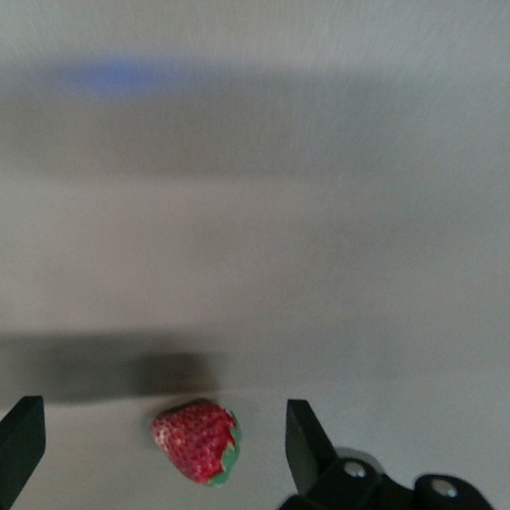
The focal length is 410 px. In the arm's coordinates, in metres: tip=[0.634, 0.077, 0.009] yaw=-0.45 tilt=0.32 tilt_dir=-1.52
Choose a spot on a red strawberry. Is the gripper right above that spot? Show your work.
Red strawberry: pixel (197, 432)
Going straight down, the gripper lands at: (166, 387)
Gap right in the picture ≈ 0.011 m
Gap up in the picture ≈ -0.010 m
Picture right, in the arm's axes = (cos(yaw), sin(yaw)) = (cos(-0.45), sin(-0.45)) = (0.900, -0.435)
Picture up, in the arm's axes = (-sin(yaw), cos(yaw)) = (0.435, 0.900)
Move = gap right * picture right + gap up * picture up = 0.011 * (0.900, -0.435) + (-0.010) * (0.435, 0.900) = (0.006, -0.014) m
New position = tip + move = (0.634, 0.077) + (0.006, -0.014) = (0.640, 0.063) m
Length of the move = sqrt(0.006^2 + (-0.014)^2) = 0.015 m
Lined up (within 0.02 m)? 0.015 < 0.02, so yes
